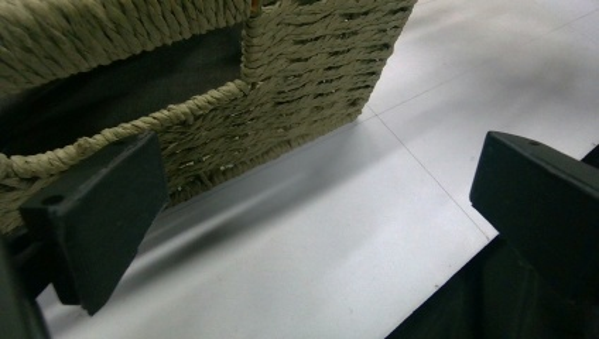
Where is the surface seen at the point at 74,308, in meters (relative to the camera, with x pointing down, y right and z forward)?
(0.059, -0.096, 0.130)

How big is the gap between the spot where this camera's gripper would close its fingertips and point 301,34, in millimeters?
49

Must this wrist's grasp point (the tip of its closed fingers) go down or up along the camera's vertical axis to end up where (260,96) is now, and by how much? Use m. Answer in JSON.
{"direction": "up", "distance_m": 0.028}

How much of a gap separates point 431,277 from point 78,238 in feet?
0.533

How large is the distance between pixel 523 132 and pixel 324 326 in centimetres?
21.7

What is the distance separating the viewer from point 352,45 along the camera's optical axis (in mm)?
144

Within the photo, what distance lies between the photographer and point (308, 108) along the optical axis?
16.8 centimetres

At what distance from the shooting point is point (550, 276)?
0.060 metres

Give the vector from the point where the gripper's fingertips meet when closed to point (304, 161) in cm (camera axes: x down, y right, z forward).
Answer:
(0.0, -0.2, 8.0)

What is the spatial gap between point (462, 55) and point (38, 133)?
0.312 metres

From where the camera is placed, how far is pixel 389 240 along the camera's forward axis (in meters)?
0.171

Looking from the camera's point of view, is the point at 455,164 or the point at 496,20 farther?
the point at 496,20

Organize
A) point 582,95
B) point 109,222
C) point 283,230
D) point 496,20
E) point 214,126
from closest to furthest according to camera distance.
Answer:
point 109,222, point 214,126, point 283,230, point 582,95, point 496,20

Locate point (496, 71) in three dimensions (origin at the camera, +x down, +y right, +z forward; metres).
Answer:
(-0.089, 0.177, 0.274)

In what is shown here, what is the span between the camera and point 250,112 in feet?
0.467

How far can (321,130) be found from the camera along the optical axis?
19.4cm

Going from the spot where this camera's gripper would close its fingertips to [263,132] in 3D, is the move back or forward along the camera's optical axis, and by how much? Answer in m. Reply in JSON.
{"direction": "forward", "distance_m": 0.055}

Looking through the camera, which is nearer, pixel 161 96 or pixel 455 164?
pixel 161 96

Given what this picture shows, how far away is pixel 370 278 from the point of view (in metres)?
0.158

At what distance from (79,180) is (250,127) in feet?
0.324

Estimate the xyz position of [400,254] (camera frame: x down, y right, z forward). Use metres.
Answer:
(0.047, 0.055, 0.168)

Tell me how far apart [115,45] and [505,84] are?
299mm

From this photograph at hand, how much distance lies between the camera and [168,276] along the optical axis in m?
0.142

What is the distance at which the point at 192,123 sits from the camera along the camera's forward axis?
0.406 ft

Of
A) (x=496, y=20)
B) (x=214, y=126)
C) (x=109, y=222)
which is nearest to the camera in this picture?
(x=109, y=222)

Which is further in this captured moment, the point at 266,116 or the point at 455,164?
the point at 455,164

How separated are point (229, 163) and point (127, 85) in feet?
0.210
